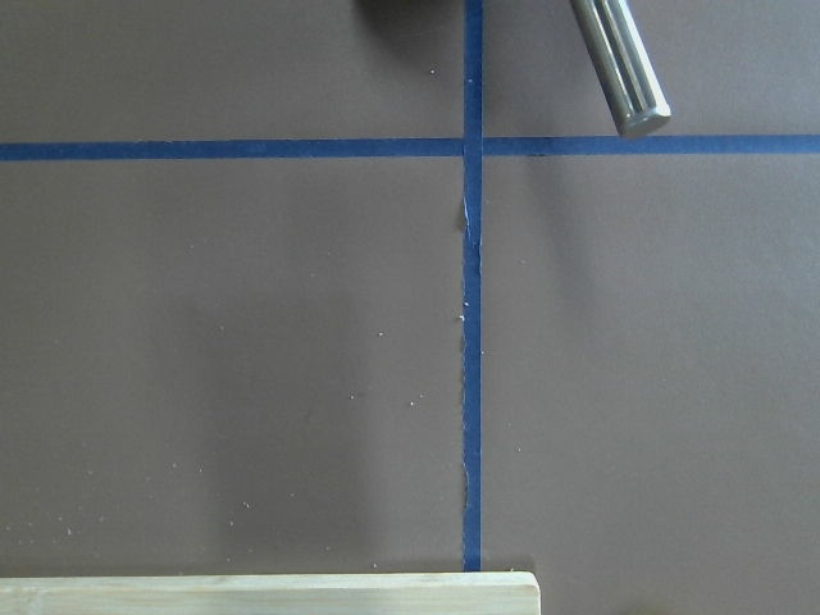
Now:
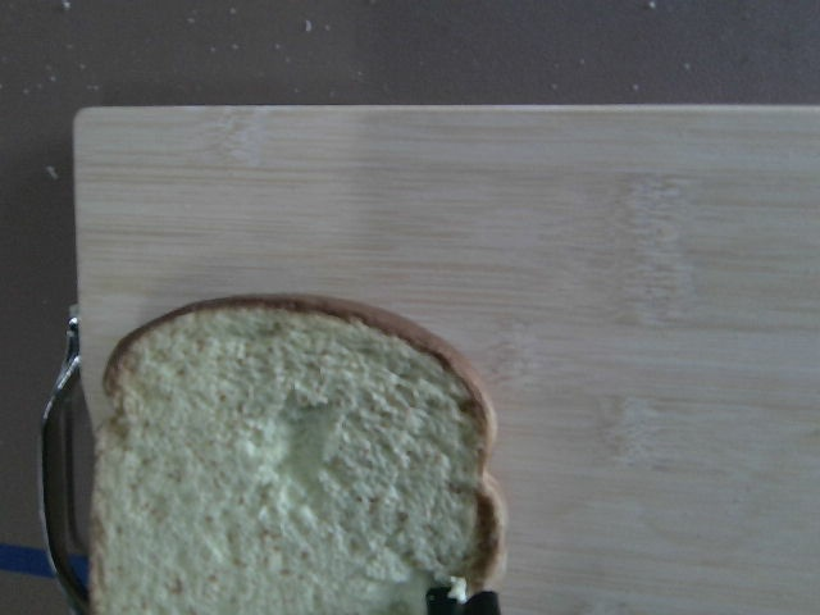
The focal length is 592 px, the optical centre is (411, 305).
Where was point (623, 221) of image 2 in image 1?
out of view
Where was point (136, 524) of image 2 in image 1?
out of view
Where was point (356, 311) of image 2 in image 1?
out of view
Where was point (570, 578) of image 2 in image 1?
out of view
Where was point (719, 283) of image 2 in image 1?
out of view
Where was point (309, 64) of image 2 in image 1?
[71, 549]
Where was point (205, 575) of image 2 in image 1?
out of view
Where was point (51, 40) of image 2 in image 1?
out of view
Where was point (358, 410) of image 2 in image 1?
out of view
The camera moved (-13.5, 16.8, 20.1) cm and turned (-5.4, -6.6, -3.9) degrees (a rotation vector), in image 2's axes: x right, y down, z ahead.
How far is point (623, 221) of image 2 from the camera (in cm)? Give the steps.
Match in image 1: out of view, so can't triangulate
Depth ≈ 15.4 cm
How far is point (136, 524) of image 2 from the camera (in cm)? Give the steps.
Match in image 1: out of view, so can't triangulate
Depth ≈ 16.1 cm
